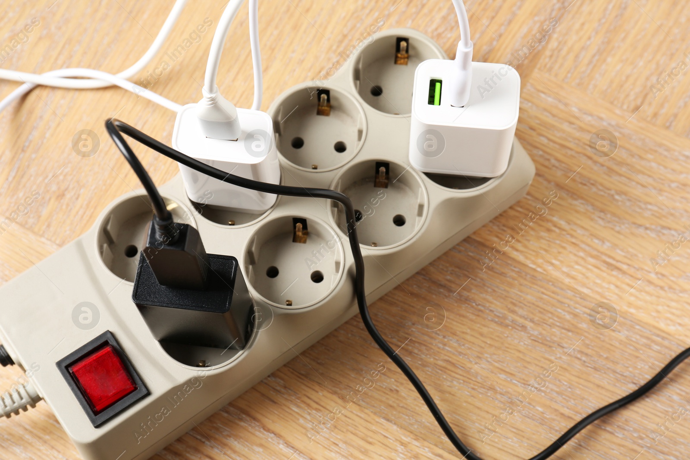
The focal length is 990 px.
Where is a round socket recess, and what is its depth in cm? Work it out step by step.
Position in the image: (293, 261)
Opposite edges: (244, 269), (343, 253)
Apparent size = sqrt((343 - 244)^2 + (269 - 253)^2) = 100 px
Real size: about 4.3 cm
Depth = focal length * real size / apparent size = 990 * 4.3 / 100 = 42.6 cm
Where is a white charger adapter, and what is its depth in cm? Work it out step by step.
Position in the image: (464, 124)
Opposite edges: (440, 172), (489, 63)
Apparent size = sqrt((489 - 440)^2 + (172 - 63)^2) = 120 px
Real size: about 4.9 cm
Depth = focal length * real size / apparent size = 990 * 4.9 / 120 = 40.4 cm
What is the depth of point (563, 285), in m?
0.429
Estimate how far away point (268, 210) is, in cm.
42.0
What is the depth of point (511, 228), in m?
0.442
